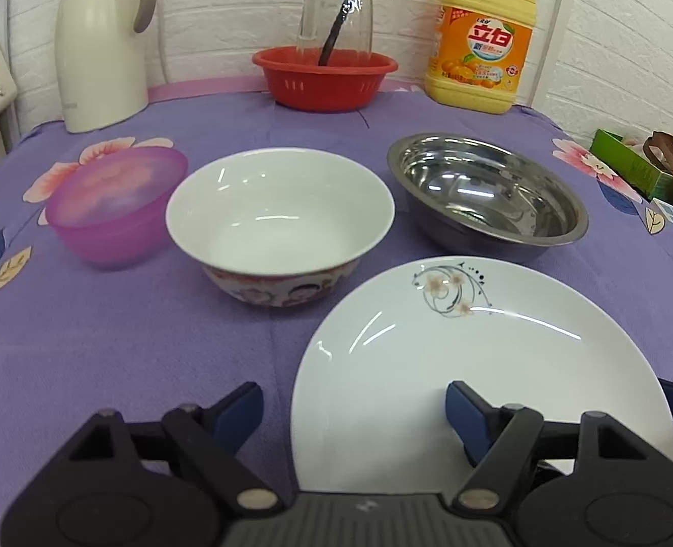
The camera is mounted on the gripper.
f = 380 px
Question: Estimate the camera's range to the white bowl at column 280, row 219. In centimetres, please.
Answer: I'd say 22.7cm.

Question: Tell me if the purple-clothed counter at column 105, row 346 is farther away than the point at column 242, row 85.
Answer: No

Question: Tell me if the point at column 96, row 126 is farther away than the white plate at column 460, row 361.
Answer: Yes

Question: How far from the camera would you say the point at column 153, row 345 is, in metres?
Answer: Depth: 0.172m.

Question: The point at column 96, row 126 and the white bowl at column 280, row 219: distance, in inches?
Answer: Estimated: 14.1in.

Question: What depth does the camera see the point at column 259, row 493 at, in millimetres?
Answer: The point at column 259, row 493 sits about 60mm away.

